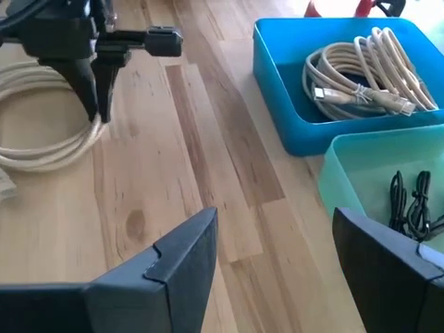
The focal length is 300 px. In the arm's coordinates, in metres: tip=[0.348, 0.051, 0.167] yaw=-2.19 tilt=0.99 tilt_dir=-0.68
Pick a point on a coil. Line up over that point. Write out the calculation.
Coil: pixel (15, 139)
Spot straight below the gripper: (242, 312)
Error right in the picture ≈ -0.245 m
Error up in the picture ≈ 0.157 m
Picture right, in the arm's axes = (cos(yaw), sin(yaw)) = (cos(-2.19), sin(-2.19)) = (-0.580, -0.814)
Picture up, in the arm's axes = (-sin(yaw), cos(yaw)) = (0.814, -0.580)
Move = error right * picture right + error up * picture up = -0.245 * (-0.580, -0.814) + 0.157 * (0.814, -0.580) = (0.270, 0.108) m
Target = tip + move = (0.348, 0.051) + (0.270, 0.108) = (0.618, 0.159) m
Distance to move = sqrt(0.270^2 + 0.108^2) = 0.291 m
Lined up before moving (within 0.02 m)? 0.291 >= 0.02, so no
